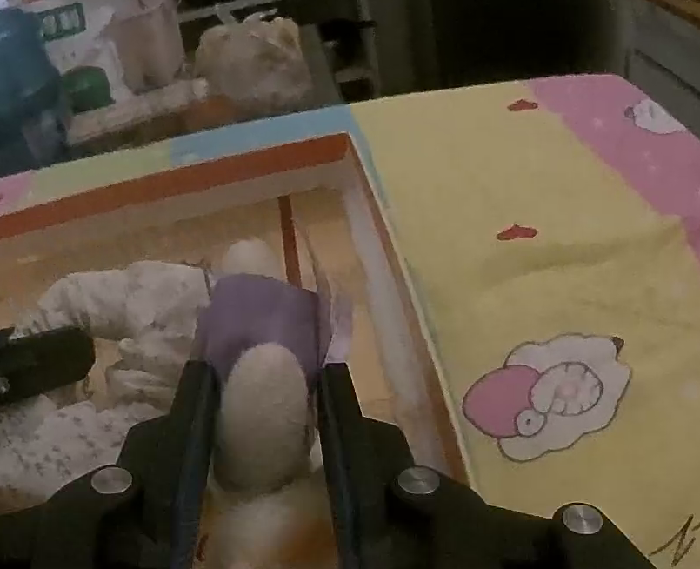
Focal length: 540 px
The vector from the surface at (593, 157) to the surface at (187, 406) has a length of 265 mm.
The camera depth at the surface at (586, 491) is 148 mm.
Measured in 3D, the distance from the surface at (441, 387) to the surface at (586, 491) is 63 mm.
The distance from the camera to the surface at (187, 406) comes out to 100 mm.
